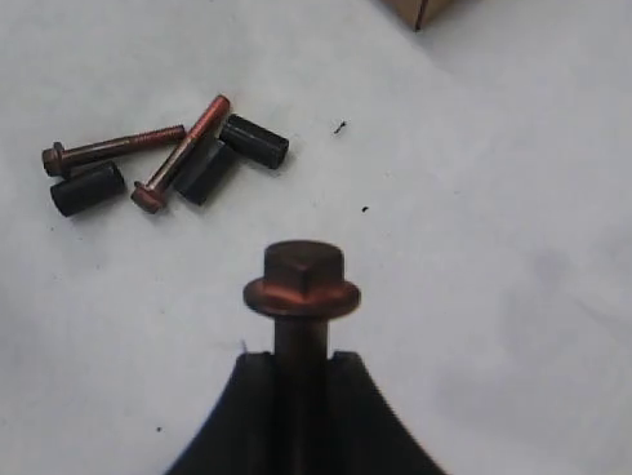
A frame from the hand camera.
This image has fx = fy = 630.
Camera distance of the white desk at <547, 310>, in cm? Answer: 32.2 cm
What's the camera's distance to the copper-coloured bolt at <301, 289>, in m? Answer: 0.100 m
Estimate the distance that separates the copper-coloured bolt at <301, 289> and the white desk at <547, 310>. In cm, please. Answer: 25.3 cm
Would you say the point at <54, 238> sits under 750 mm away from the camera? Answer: yes
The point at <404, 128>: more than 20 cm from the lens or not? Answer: yes
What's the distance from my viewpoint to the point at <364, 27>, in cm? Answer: 34.4 cm
